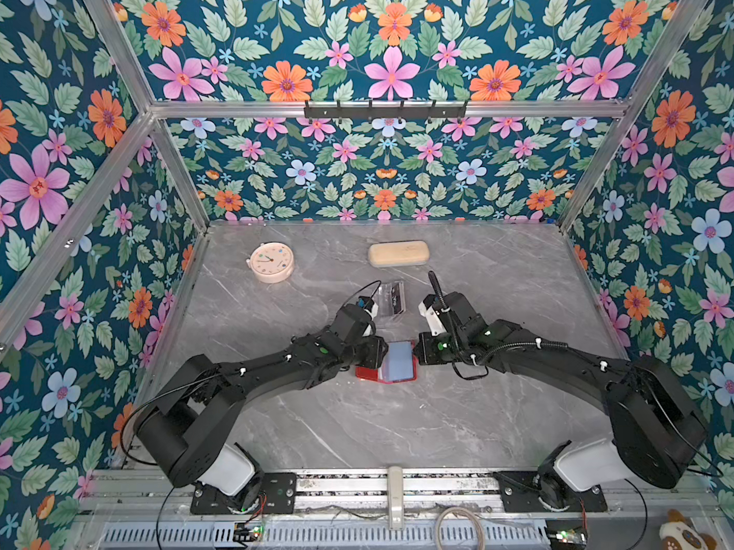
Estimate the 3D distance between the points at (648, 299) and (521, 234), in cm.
38.4
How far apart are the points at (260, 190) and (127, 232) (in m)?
0.390
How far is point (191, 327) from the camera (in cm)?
101.2
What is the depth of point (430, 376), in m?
0.915
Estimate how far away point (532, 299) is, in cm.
105.5
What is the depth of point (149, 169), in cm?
99.8
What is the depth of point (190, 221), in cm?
122.7
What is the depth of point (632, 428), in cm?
44.1
